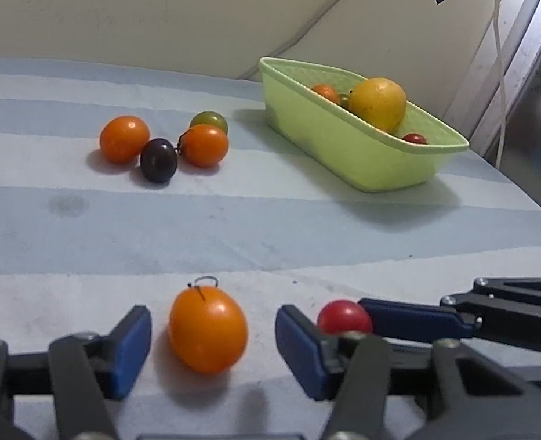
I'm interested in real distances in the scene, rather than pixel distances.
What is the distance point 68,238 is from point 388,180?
0.792 feet

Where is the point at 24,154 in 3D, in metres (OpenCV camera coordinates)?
(-0.146, -0.040, 0.227)

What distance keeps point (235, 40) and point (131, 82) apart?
0.15 m

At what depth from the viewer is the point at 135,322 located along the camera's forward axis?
12.4 cm

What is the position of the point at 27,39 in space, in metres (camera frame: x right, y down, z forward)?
(-0.236, -0.180, 0.351)

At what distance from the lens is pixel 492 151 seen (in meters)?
0.72

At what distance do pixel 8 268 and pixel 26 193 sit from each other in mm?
57

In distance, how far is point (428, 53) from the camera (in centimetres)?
62.1

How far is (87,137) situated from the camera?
266mm

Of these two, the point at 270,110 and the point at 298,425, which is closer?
the point at 298,425

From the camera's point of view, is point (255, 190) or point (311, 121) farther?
point (311, 121)

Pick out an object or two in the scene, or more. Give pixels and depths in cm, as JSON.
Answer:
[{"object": "orange tomato", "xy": [209, 330], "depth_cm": 14.2}]

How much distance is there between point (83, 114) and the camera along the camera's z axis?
0.955 ft

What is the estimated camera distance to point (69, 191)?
0.706ft

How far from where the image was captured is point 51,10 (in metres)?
0.34

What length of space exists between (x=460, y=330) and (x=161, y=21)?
402 millimetres

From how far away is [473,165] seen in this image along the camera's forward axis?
0.55 m
